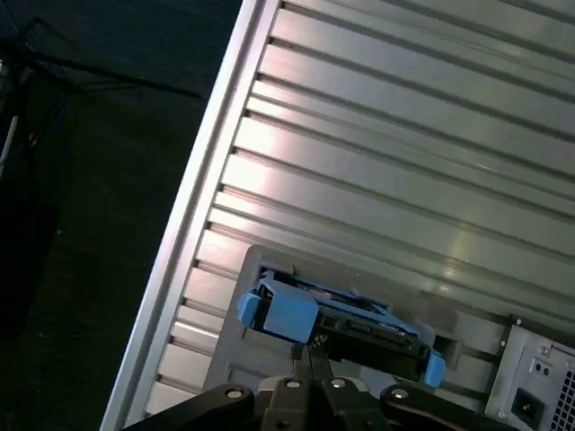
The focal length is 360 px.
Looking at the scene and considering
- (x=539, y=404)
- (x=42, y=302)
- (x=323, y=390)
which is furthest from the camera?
(x=42, y=302)

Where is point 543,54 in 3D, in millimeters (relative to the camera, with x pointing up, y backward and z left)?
(170, -362, -263)

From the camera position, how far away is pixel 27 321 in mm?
1145

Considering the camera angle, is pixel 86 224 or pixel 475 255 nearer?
pixel 475 255

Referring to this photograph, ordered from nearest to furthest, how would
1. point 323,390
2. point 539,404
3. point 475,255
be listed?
1. point 323,390
2. point 539,404
3. point 475,255

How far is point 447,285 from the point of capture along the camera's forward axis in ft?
1.170

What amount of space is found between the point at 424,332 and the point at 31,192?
1.290 m

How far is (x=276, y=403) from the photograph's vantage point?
98mm

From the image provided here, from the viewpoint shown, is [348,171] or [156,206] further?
[156,206]

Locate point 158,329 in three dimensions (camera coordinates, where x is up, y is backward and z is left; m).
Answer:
(-0.109, -0.351, 0.128)

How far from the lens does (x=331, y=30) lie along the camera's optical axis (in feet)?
1.187

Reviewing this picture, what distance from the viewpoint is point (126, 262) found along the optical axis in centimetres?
115.7

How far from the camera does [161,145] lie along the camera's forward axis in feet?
3.854

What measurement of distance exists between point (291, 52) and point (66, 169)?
43.01 inches

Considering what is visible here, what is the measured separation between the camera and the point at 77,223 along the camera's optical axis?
1.160 meters

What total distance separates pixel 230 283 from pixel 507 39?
377mm

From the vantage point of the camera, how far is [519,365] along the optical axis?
0.336 m

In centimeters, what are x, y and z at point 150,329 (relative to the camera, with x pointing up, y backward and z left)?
(-11.0, -35.4, 13.7)

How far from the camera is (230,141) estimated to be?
1.175 feet

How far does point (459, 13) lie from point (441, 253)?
0.248 metres

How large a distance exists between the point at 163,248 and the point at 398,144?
0.850ft

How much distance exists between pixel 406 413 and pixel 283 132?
0.297 meters

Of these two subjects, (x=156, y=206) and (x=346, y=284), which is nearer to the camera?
(x=346, y=284)
